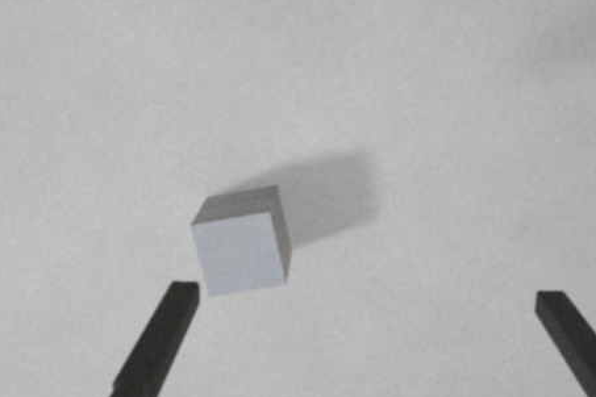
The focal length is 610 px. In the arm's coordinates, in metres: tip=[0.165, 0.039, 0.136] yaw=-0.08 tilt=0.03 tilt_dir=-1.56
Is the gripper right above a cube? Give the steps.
Cube: pixel (242, 241)
Spot straight below the gripper: (356, 185)
Offset right in the image ≈ -0.042 m
Offset up in the image ≈ -0.012 m
Image right, in the arm's axes = (cos(yaw), sin(yaw)) = (cos(-0.08), sin(-0.08)) = (0.997, -0.080)
Image up, in the arm's axes = (-sin(yaw), cos(yaw)) = (0.080, 0.997)
Move = offset right × image right + offset up × image up = -0.042 × (0.997, -0.080) + (-0.012) × (0.080, 0.997) = (-0.043, -0.009) m
Target = tip + move = (0.165, 0.039) + (-0.043, -0.009) = (0.122, 0.030) m
Length of the move = √((-0.043)² + (-0.009)²) = 0.044 m
Lined up (within 0.02 m)? 0.044 ≥ 0.02, so no
